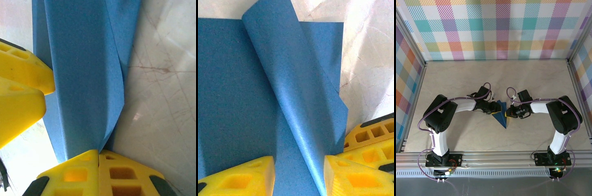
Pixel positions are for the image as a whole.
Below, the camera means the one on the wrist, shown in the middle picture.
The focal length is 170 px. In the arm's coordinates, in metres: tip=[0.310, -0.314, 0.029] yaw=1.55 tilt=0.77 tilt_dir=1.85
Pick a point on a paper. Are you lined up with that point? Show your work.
Paper: pixel (218, 83)
Going straight down, the gripper lands at: (287, 157)
Error right in the image ≈ -0.034 m
Error up in the image ≈ 0.047 m
Image right, in the arm's axes = (cos(yaw), sin(yaw)) = (cos(1.55), sin(1.55)) = (0.021, 1.000)
Image up, in the arm's axes = (-sin(yaw), cos(yaw)) = (-1.000, 0.021)
Move = error right × image right + error up × image up = -0.034 × (0.021, 1.000) + 0.047 × (-1.000, 0.021) = (-0.048, -0.033) m
Goal = tip + move = (0.310, -0.314) + (-0.048, -0.033) = (0.262, -0.347) m
Length of the move = √((-0.048)² + (-0.033)²) = 0.058 m
Lined up (within 0.02 m)? 0.058 ≥ 0.02, so no
